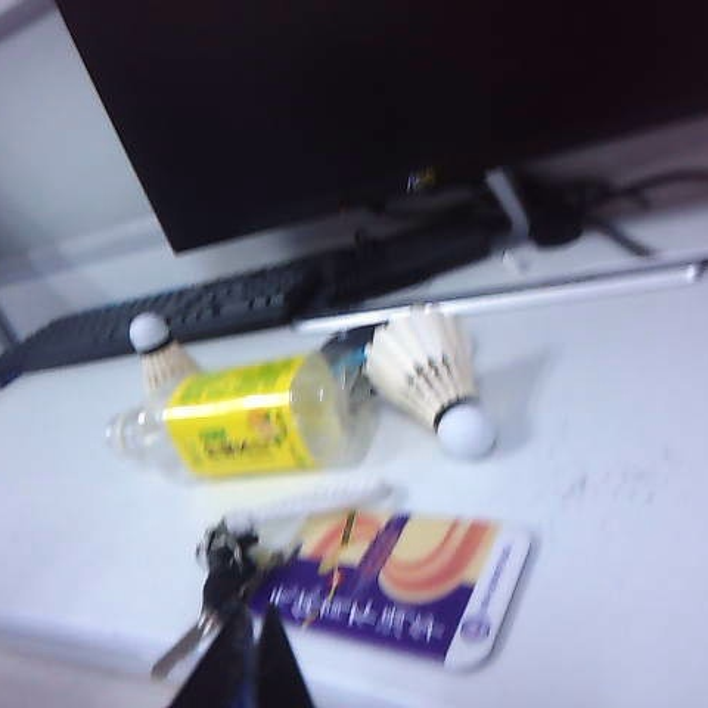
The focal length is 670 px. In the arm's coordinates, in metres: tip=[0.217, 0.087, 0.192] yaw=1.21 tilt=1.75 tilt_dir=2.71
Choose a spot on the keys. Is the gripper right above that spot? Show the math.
Keys: pixel (223, 568)
Spot straight below the gripper: below the picture
Offset right in the picture ≈ -0.077 m
Offset up in the picture ≈ 0.167 m
Picture right, in the arm's axes = (cos(yaw), sin(yaw)) = (cos(1.21), sin(1.21)) = (0.353, 0.936)
Picture up, in the arm's axes = (-sin(yaw), cos(yaw)) = (-0.936, 0.353)
Move = offset right · picture right + offset up · picture up = -0.077 · (0.353, 0.936) + 0.167 · (-0.936, 0.353) = (-0.183, -0.013) m
New position = tip + move = (0.217, 0.087) + (-0.183, -0.013) = (0.034, 0.074) m
Length of the move = √((-0.183)² + (-0.013)²) = 0.183 m
Lined up (within 0.02 m)? 0.183 ≥ 0.02, so no
